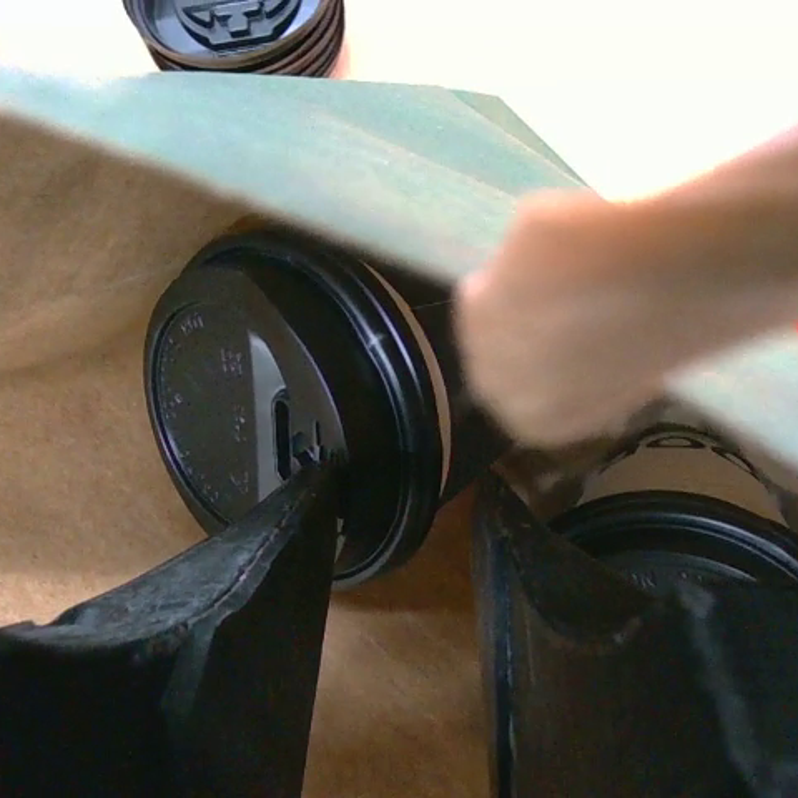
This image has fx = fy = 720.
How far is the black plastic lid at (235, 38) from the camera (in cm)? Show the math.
Real size ≈ 8.7 cm
Endpoints: (143, 38), (343, 38)
Size in pixels = 343 - 143 = 200 px
Distance = focal length · real size / size in pixels = 720 · 8.7 / 200 = 31.3 cm
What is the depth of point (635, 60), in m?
0.380
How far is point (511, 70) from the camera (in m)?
0.366
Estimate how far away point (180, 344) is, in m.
0.163
